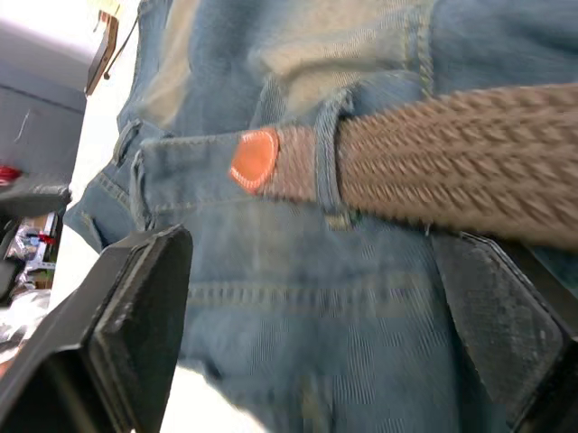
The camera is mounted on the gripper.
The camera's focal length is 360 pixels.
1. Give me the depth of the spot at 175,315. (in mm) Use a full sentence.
From where the picture was taken, the spot at 175,315 is about 80 millimetres away.
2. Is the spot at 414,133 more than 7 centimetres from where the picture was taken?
Yep
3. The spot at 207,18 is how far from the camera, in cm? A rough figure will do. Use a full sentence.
The spot at 207,18 has a depth from the camera of 25 centimetres.
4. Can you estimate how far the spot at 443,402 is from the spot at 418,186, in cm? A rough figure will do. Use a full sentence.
A string stretched from the spot at 418,186 to the spot at 443,402 would measure 6 centimetres.
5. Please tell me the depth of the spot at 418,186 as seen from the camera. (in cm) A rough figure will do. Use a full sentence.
The range from the camera to the spot at 418,186 is 8 centimetres.
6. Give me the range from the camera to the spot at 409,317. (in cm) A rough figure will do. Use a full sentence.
Along the camera's viewing axis, the spot at 409,317 is 10 centimetres out.
